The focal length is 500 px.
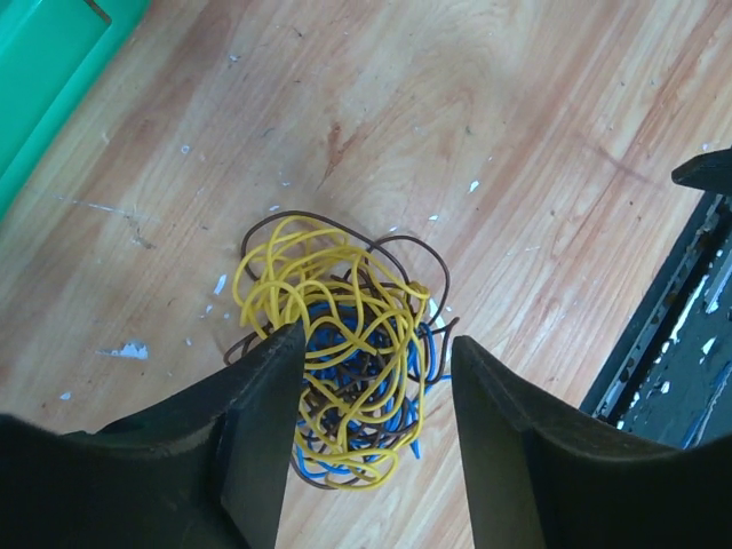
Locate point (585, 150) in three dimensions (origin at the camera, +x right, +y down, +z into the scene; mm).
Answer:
(116, -66, 258)

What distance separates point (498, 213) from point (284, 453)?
17.0cm

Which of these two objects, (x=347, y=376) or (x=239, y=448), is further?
(x=347, y=376)

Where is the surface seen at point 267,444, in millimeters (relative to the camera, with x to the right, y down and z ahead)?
(-20, 34, 100)

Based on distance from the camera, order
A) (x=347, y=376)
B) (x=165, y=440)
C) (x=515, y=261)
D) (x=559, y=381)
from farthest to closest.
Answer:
(x=559, y=381) > (x=515, y=261) > (x=347, y=376) > (x=165, y=440)

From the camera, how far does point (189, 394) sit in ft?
0.309

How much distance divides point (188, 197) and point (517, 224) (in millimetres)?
157

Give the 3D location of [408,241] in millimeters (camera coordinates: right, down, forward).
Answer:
(20, -15, 230)

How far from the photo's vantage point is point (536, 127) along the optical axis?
245 mm

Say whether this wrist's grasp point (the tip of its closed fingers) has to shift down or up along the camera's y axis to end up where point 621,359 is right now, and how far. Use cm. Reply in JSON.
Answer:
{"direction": "down", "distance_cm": 3.2}

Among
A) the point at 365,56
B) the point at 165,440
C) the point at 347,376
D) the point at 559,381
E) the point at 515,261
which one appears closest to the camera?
the point at 165,440

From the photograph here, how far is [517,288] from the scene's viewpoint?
25.6 cm

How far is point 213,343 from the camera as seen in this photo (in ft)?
0.674

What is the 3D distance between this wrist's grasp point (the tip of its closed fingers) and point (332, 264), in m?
0.068

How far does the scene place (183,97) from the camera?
187mm

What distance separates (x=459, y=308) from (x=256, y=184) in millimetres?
114

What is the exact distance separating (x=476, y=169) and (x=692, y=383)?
8.70 inches

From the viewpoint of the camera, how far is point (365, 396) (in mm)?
181

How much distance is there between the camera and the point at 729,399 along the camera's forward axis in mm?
332

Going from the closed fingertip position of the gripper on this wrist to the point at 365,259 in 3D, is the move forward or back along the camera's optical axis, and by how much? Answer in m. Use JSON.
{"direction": "forward", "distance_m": 0.071}

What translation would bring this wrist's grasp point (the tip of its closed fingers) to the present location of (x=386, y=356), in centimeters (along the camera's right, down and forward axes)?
(0.4, 1.1, 3.9)

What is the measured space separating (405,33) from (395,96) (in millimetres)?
27

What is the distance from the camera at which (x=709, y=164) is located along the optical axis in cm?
9.6

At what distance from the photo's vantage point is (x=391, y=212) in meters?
0.224

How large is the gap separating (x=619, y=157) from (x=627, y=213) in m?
0.032

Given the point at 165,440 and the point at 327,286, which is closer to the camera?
the point at 165,440

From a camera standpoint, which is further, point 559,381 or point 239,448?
point 559,381
